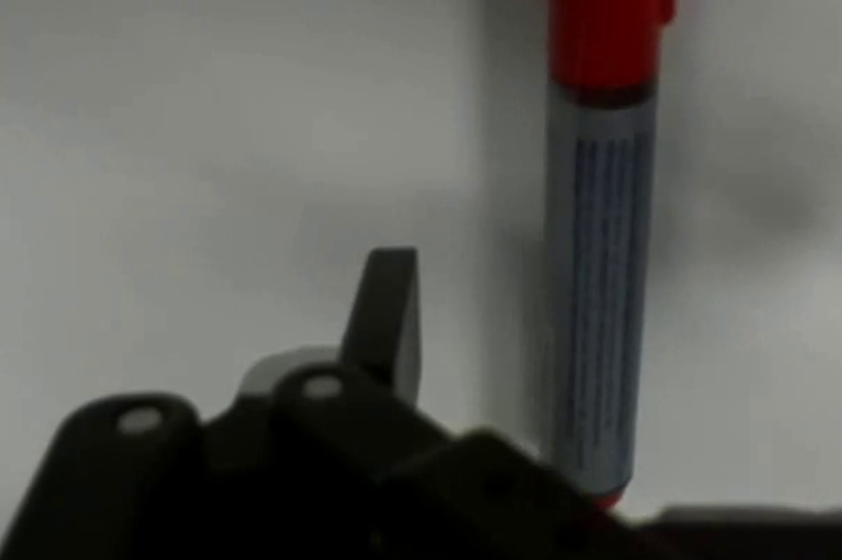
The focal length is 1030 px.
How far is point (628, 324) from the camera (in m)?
0.184
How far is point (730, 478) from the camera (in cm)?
22.1
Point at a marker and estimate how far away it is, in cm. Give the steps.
Pixel: (603, 203)
Edge pixels: (545, 163), (653, 166)
Size in pixels = √((653 - 545)² + (166 - 163)²) = 108 px
Actual size ≈ 1.8 cm
Distance = focal length · actual size / size in pixels = 1030 · 1.8 / 108 = 17.2 cm
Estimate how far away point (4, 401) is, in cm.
21.9
